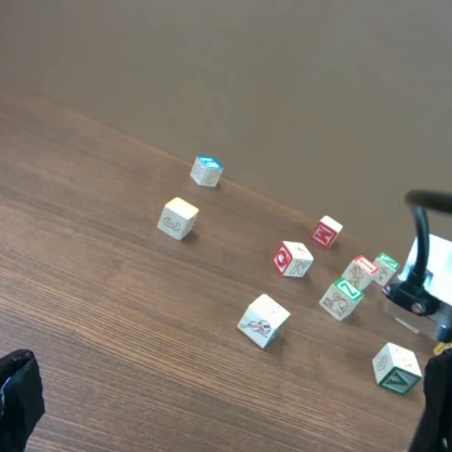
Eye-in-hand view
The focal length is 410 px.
Which direction, as seen by the camera, would carry the pinched cube at 342,299 toward the numbered cube at 266,315 rather than away from it: left or right? left
Trimming the picture from its right side, which would disappear sooner: the numbered cube at 266,315 or the pinched cube at 342,299? the pinched cube
